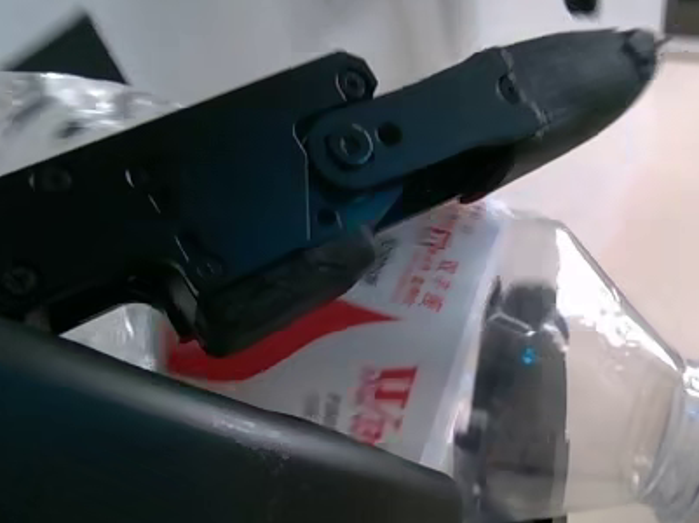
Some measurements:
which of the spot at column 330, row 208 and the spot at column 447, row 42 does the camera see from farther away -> The spot at column 447, row 42.
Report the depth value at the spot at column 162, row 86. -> Approx. 216 millimetres.
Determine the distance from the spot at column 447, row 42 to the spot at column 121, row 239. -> Approx. 301 millimetres.
